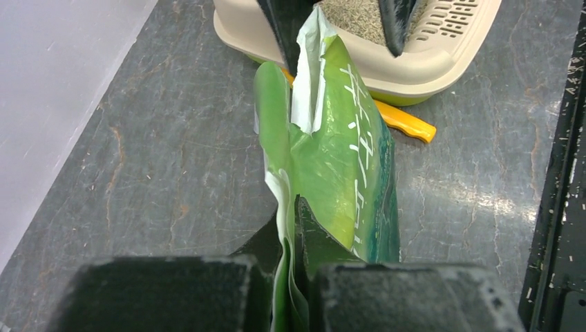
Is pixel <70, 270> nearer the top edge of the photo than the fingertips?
no
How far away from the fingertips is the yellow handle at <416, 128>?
11.2 inches
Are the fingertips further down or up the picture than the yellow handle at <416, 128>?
down
